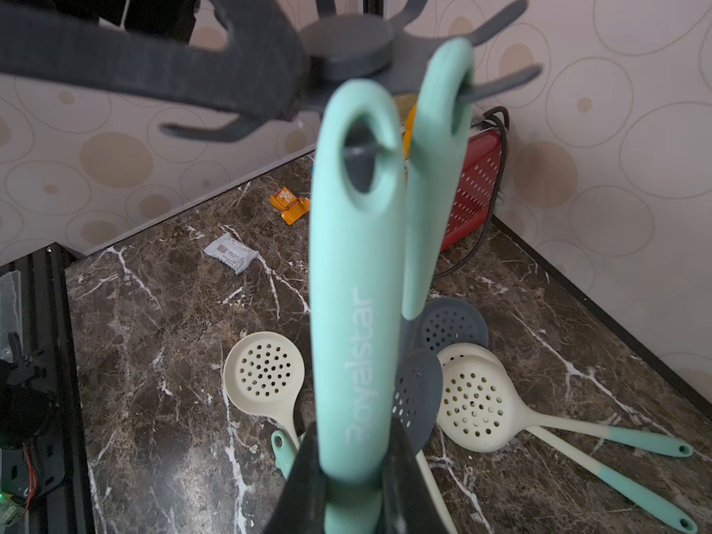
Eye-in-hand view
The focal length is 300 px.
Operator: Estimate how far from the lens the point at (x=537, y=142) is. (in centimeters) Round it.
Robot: Roughly 47 cm
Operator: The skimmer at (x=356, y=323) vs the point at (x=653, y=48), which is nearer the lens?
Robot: The skimmer at (x=356, y=323)
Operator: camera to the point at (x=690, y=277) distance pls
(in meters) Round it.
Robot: Roughly 0.38 m
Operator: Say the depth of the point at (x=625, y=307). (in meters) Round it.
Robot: Roughly 0.46 m
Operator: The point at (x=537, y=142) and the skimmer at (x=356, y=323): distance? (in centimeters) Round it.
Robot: Roughly 53 cm
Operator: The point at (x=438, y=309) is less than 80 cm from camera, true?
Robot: Yes
